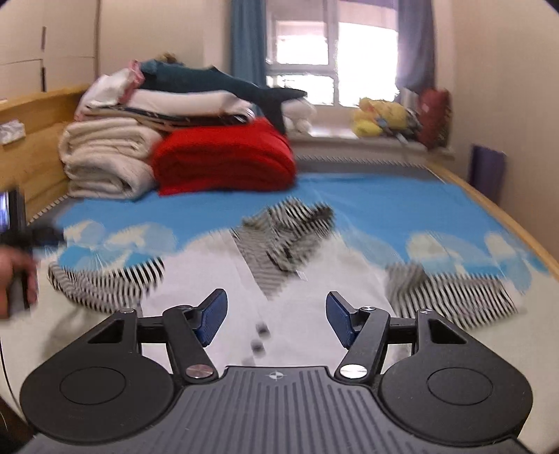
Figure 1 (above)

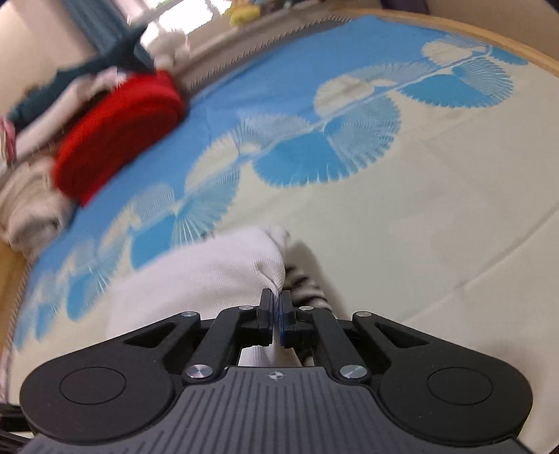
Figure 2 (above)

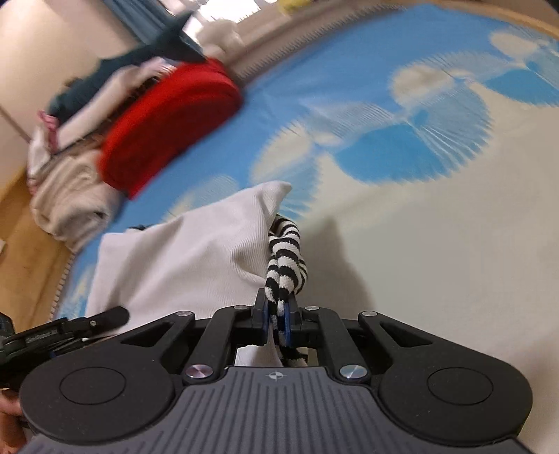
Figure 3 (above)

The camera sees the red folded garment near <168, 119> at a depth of 27.7 inches.
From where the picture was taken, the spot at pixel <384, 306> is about 8.2 inches away.
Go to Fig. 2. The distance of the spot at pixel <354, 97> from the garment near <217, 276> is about 15.9 inches.
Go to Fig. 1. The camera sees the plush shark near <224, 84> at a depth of 37.2 inches.
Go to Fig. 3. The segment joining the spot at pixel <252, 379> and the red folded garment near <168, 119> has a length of 32.6 inches.
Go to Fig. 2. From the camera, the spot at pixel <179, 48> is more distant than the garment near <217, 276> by 31.6 inches.
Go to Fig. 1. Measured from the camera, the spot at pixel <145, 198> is 34.1 inches away.
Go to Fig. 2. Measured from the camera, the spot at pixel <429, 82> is 13.9 inches away.
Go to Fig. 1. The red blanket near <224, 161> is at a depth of 32.9 inches.
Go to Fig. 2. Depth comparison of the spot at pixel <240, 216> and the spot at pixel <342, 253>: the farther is the spot at pixel <240, 216>.
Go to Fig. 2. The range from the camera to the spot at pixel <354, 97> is 16.3 inches.
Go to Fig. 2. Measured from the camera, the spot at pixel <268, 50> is 34.4 inches away.
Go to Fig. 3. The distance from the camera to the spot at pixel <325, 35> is 32.5 inches.
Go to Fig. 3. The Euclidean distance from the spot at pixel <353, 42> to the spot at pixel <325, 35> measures 11.7 inches.
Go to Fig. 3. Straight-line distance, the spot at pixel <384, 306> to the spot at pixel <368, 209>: 4.5 inches.
